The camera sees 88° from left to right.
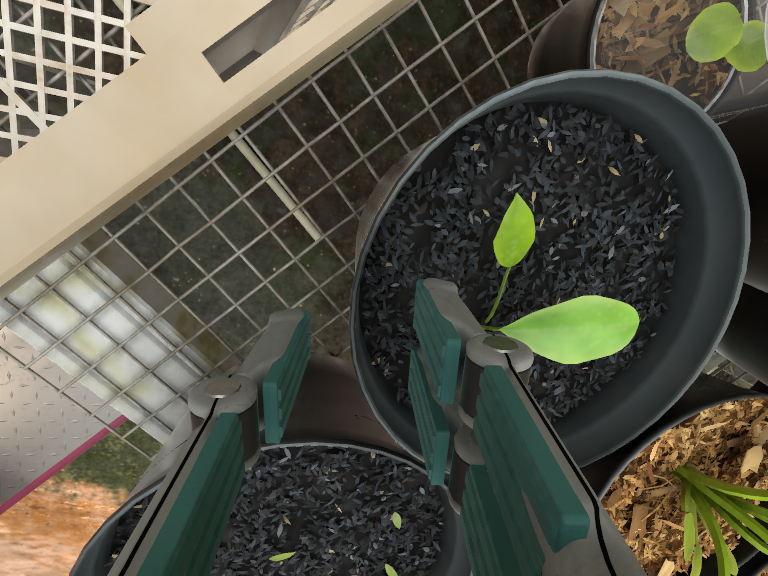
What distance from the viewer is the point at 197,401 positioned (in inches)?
3.42

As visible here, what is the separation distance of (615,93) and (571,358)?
0.108 m

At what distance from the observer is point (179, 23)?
0.216 feet

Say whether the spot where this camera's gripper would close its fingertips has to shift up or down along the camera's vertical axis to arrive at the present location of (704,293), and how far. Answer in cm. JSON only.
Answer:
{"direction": "up", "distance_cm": 2.0}

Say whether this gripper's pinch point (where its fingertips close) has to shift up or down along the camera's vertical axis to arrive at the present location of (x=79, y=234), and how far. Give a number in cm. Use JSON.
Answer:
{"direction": "up", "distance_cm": 3.3}

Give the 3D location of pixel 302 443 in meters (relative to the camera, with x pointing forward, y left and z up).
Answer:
(0.170, 0.035, -0.066)

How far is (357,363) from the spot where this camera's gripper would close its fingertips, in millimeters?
35

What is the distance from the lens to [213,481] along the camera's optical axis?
0.070m

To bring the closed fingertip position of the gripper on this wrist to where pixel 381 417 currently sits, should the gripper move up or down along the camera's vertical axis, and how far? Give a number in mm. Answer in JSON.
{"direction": "down", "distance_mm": 34}

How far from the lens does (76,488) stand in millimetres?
1098

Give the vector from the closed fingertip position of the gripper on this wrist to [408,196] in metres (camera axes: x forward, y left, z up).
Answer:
(0.045, -0.018, 0.062)

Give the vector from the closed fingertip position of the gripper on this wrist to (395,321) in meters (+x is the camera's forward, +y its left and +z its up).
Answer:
(0.066, -0.013, 0.006)

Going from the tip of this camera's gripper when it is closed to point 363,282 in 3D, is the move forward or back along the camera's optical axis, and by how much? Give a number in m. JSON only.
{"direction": "forward", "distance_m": 0.057}

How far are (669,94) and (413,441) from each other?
0.588ft

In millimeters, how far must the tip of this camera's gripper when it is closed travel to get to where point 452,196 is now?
88

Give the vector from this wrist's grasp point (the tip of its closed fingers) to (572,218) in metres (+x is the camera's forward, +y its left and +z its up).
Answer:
(0.064, -0.098, 0.056)

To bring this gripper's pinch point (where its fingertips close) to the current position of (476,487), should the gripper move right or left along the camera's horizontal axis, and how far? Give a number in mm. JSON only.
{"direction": "right", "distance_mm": 27}

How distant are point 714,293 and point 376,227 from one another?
0.180 metres

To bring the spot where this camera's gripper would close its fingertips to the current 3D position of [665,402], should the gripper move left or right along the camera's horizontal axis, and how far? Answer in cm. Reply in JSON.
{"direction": "right", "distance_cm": 15.6}

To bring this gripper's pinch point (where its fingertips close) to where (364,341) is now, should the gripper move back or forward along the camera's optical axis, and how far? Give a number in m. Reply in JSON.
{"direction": "forward", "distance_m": 0.067}
